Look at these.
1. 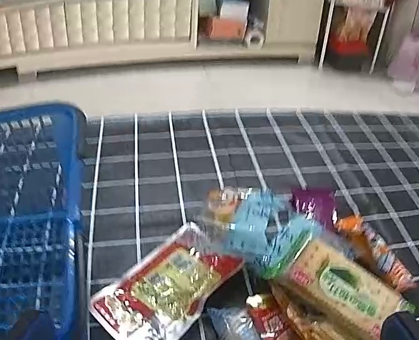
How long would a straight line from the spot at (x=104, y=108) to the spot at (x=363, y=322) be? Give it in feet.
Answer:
about 4 ft
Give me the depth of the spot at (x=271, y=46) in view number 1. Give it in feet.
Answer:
about 6 ft
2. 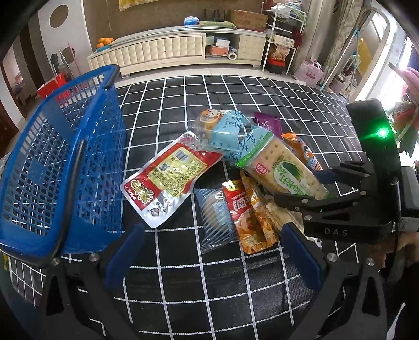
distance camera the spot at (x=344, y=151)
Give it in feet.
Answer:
about 1 ft
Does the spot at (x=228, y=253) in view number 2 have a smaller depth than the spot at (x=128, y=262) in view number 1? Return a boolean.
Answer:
true
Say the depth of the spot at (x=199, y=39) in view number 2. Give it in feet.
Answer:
about 3 ft
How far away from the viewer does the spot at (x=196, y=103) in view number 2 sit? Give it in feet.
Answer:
about 1 ft
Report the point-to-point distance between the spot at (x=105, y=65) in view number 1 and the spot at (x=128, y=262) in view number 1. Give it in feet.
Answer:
about 5 ft
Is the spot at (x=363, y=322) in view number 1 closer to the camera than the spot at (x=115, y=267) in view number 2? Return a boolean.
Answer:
false
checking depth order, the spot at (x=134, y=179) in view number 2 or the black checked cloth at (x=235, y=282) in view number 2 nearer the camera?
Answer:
the black checked cloth at (x=235, y=282) in view number 2
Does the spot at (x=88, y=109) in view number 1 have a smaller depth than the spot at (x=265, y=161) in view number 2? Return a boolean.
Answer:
false
